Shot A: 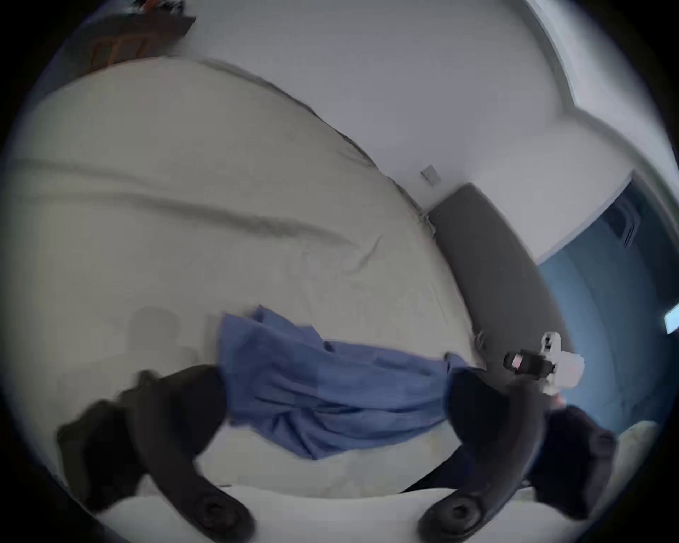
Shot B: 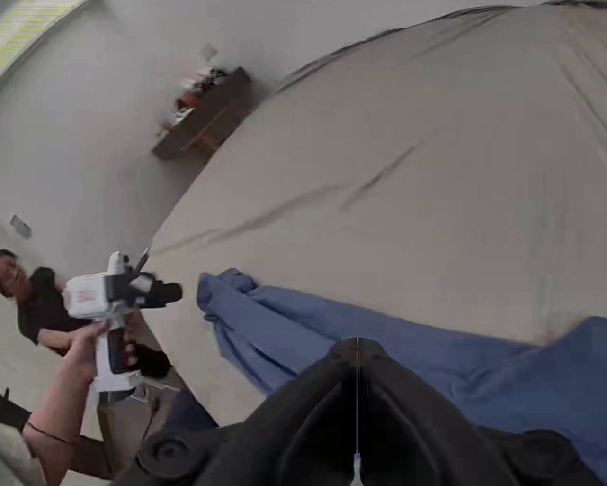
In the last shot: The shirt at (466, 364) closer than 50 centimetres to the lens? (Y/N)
Y
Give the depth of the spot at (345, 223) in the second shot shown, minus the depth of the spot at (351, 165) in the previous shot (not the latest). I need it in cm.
-31.1 centimetres
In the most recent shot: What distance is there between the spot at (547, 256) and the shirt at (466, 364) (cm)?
14.6 centimetres
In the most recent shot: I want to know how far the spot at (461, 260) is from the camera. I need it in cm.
26.9 centimetres
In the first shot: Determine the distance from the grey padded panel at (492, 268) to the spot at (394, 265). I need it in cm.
84.0 centimetres
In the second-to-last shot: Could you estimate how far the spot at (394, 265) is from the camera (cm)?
50.9 centimetres
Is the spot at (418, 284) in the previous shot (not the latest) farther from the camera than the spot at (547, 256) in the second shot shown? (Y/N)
Y
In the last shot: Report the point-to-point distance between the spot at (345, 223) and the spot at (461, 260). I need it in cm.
19.7 centimetres
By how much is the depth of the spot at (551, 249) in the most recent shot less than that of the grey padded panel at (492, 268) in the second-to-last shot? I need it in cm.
73.0 centimetres
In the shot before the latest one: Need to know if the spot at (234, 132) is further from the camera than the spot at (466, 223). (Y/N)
N
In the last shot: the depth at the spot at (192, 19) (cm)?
134.3 centimetres
